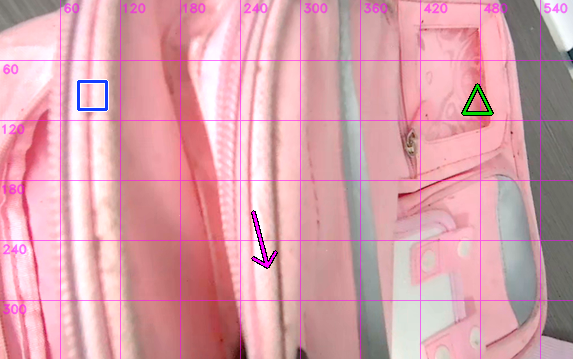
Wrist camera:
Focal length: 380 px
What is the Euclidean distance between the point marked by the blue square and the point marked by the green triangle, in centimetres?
27.1
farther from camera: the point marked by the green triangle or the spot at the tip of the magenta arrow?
point marked by the green triangle
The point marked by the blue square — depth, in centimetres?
7.0
